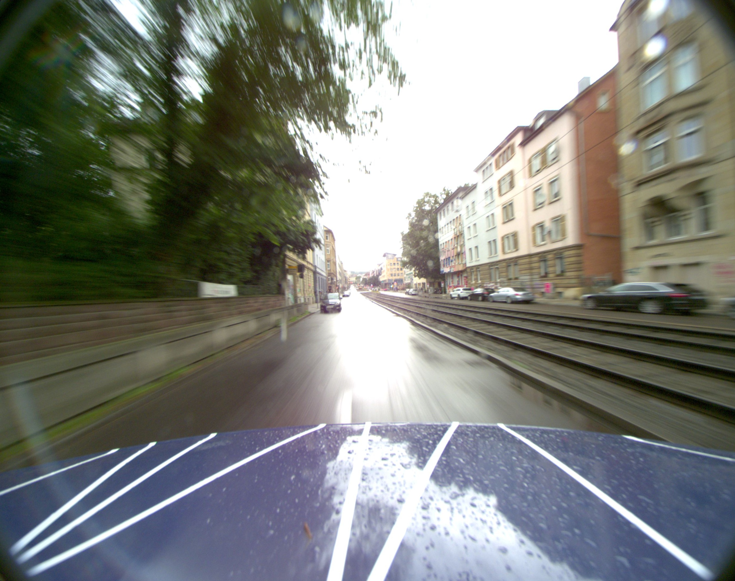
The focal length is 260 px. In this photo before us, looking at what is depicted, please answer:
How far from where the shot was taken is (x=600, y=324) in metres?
8.48

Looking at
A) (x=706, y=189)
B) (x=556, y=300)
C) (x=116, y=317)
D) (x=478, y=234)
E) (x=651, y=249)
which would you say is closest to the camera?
(x=116, y=317)

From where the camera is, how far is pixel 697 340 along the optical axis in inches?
236

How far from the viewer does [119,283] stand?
6506mm

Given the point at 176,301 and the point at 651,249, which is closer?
the point at 176,301

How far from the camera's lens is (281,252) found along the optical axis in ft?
59.7

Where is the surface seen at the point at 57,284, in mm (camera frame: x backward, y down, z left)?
(-5141, -185, 6214)

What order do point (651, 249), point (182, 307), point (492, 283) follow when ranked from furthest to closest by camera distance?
point (492, 283) > point (651, 249) > point (182, 307)

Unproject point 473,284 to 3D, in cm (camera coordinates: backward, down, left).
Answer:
(-3662, -119, -1491)

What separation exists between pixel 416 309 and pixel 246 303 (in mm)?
9532

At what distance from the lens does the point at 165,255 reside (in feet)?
25.6

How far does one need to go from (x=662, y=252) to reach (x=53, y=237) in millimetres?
25689

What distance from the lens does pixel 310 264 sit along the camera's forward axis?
32488 mm

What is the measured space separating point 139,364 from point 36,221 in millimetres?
4449

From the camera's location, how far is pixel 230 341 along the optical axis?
22.9 feet

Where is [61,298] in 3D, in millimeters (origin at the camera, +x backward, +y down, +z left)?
(-5450, 95, 6495)

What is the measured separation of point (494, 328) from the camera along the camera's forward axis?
8.76 m

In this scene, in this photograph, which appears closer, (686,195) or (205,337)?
(205,337)

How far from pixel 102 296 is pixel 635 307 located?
2163cm

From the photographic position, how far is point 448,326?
9.29 m

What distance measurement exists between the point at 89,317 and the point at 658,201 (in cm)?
2434

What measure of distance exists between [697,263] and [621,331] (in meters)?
12.4
